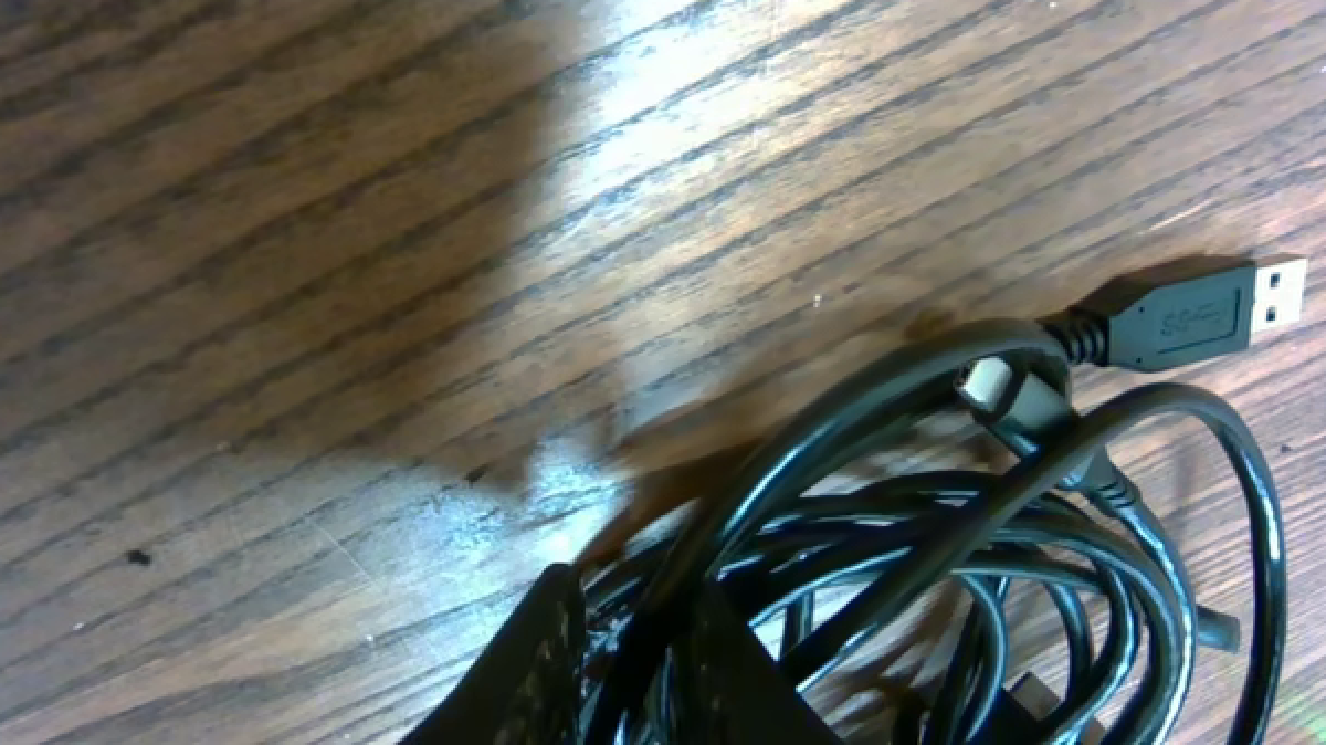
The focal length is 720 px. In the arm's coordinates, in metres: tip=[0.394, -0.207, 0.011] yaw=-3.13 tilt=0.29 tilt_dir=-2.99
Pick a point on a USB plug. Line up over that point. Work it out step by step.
USB plug: pixel (1207, 312)
Spot straight below the gripper: (597, 520)
Gap right in the image ~ 0.106 m
Gap up in the image ~ 0.027 m
Image right, in the arm's axes = (cos(yaw), sin(yaw)) = (cos(-3.13), sin(-3.13)) = (-1.000, -0.012)
Image up, in the arm's axes = (-sin(yaw), cos(yaw)) = (0.012, -1.000)
Move = gap right * image right + gap up * image up = 0.106 * (-1.000, -0.012) + 0.027 * (0.012, -1.000) = (-0.106, -0.028) m
New position = tip + move = (0.394, -0.207) + (-0.106, -0.028) = (0.288, -0.235) m
Distance to move = sqrt((-0.106)**2 + (-0.028)**2) = 0.110 m
Lined up before the move (within 0.02 m)? 0.110 >= 0.02, so no
